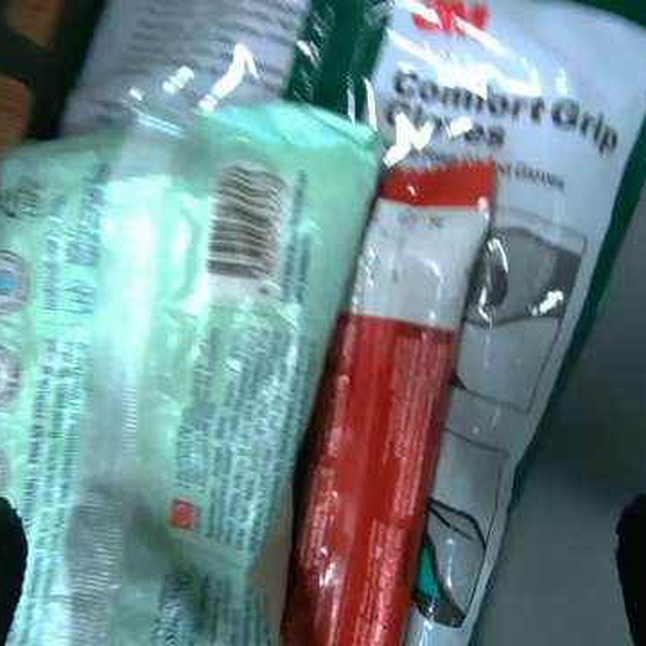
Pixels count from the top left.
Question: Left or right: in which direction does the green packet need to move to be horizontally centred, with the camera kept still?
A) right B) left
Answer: A

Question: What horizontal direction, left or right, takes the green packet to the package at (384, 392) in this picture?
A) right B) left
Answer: A

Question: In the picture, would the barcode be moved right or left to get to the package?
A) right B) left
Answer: A

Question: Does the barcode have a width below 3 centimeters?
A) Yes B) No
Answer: A

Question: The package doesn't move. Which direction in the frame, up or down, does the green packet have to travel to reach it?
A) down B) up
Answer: A

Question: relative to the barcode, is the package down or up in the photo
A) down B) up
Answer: A

